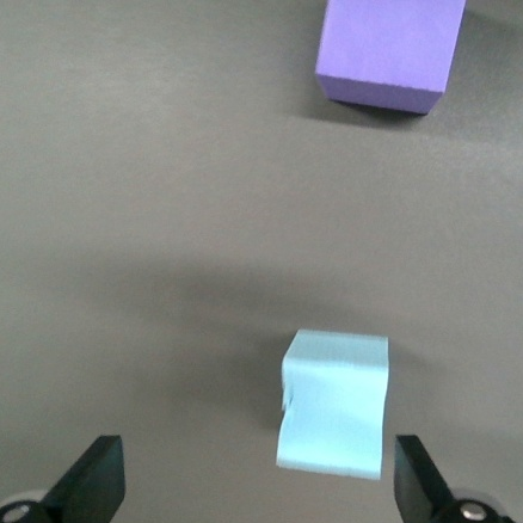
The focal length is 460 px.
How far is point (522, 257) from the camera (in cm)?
27.8
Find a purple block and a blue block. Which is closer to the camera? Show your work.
Purple block: pixel (389, 47), depth ~ 21.7 cm
Blue block: pixel (336, 404), depth ~ 24.8 cm
Depths: 21.7 < 24.8
Closer: purple block
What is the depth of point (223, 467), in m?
0.340
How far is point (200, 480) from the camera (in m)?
0.345
